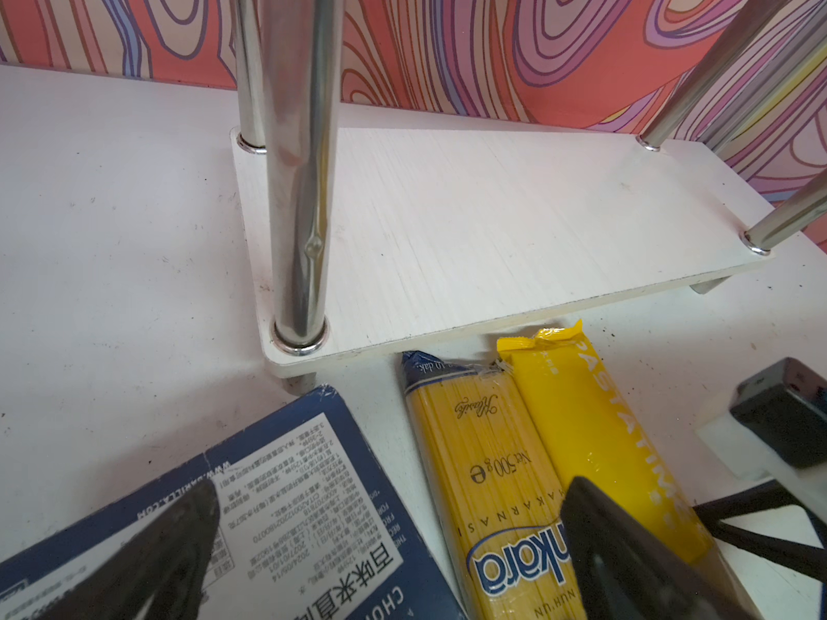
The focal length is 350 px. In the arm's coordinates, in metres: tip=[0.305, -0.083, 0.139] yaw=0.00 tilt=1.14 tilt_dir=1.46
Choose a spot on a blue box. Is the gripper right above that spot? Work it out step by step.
Blue box: at (298, 514)
Where the gripper would land: (353, 530)
Gap right in the image ≈ -0.023 m
Gap up in the image ≈ 0.004 m
Image right, in the arm's axes = (cos(yaw), sin(yaw)) = (cos(0.00), sin(0.00)) = (1.000, 0.000)
Image up, in the arm's axes = (-sin(yaw), cos(yaw)) = (0.000, 1.000)
Move = gap right × image right + gap up × image up = -0.023 × (1.000, 0.000) + 0.004 × (0.000, 1.000) = (-0.023, 0.004) m
New position = tip + move = (0.305, -0.083) + (-0.023, 0.004) = (0.282, -0.079) m
Length of the move = √((-0.023)² + 0.004²) = 0.023 m
Lined up (within 0.02 m)? 0.023 ≥ 0.02, so no
